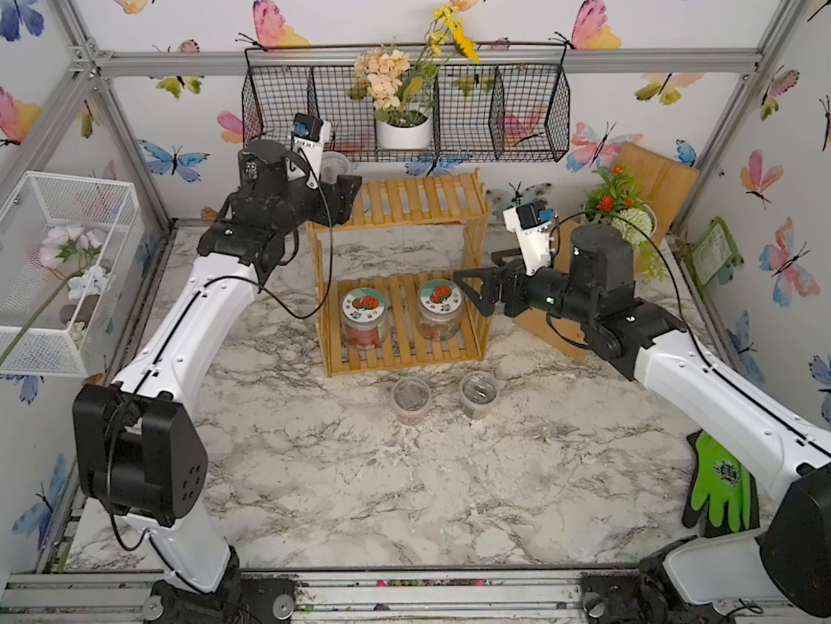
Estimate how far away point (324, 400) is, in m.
0.961
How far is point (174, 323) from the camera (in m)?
0.517
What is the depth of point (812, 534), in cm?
41.6
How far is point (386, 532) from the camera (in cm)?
82.2
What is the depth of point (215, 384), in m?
0.978
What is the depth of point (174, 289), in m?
1.120
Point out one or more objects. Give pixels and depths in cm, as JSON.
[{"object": "white pot with flowers", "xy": [397, 88], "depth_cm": 84.4}, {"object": "small green framed sign", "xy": [709, 257], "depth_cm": 115.1}, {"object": "pink artificial flower stem", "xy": [68, 250], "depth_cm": 75.9}, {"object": "aluminium base rail", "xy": [509, 608], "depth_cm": 76.2}]
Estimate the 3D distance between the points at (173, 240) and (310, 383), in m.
0.501
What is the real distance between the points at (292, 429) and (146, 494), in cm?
46.4
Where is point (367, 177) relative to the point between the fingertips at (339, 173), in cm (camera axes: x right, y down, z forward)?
4.4, 0.7, 0.0
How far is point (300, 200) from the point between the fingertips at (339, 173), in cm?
13.8
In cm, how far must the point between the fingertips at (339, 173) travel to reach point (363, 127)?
15.0
